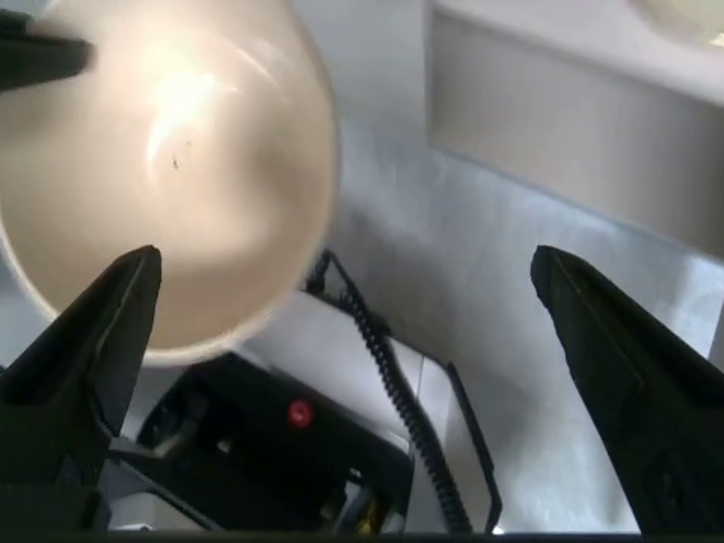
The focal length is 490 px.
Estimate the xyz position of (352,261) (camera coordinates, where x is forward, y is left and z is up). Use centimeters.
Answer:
(78.8, 1.8, 1.6)

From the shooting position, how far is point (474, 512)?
503 mm

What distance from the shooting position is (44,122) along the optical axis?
0.206 m

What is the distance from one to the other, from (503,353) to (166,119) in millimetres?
623

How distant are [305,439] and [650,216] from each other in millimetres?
488

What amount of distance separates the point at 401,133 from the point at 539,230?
0.899 feet

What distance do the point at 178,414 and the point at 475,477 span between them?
13.05 inches

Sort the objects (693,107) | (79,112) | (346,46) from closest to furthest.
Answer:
(79,112) < (346,46) < (693,107)

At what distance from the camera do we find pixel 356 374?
1.722 ft

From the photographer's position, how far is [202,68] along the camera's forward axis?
0.745ft

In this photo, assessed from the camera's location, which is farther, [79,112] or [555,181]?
[555,181]

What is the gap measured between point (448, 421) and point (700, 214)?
395 millimetres

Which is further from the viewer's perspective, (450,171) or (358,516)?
(450,171)

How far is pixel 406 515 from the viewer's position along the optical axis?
51.7cm

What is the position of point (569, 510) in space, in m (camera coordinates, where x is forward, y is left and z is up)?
(0.713, -0.285, -0.332)

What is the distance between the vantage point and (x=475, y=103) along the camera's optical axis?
66.8 cm

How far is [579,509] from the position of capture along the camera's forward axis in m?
0.712

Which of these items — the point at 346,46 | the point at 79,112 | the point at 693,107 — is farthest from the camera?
the point at 693,107

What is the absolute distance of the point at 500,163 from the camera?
0.656 m

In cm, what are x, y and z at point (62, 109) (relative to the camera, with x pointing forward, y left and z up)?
(20.9, 13.5, 7.4)

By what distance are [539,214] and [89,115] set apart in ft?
2.194

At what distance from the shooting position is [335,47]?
470mm
